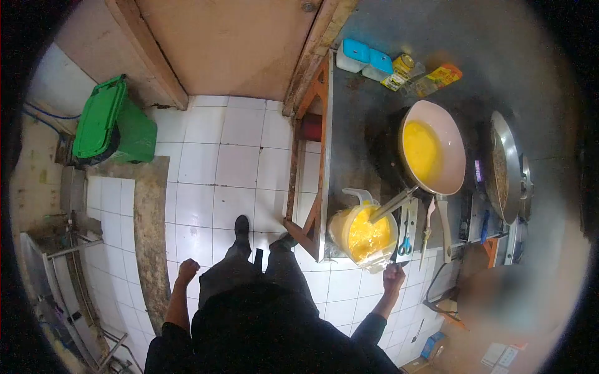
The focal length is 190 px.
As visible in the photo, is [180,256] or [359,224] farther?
[180,256]

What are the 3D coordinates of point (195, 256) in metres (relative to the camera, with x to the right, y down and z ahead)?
(-0.789, 0.457, 1.191)

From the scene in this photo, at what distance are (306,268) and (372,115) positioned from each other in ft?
3.813

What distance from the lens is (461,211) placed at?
74.8cm

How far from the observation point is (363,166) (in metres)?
0.618

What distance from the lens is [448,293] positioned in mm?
1700

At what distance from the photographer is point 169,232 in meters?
1.166

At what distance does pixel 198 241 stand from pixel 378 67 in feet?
4.843

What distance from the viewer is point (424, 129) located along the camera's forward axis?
19.95 inches

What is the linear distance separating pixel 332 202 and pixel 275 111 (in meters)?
1.070

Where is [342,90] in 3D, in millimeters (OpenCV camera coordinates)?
(147, -387, 632)

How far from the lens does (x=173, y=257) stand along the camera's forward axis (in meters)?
1.142

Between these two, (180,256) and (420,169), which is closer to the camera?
(420,169)

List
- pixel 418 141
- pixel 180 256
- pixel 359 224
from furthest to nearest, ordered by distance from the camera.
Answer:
pixel 180 256 → pixel 418 141 → pixel 359 224

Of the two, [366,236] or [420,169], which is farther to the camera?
[420,169]

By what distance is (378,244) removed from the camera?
1.477ft

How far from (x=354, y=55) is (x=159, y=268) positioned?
5.874 feet

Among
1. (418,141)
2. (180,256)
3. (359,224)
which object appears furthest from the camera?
(180,256)

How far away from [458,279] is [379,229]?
2571 millimetres

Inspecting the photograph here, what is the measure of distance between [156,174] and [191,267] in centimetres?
101.2

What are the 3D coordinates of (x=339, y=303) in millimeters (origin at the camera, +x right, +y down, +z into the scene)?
(312, 944, 1432)

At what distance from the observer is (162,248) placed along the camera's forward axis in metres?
1.128

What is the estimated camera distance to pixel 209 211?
1236 mm
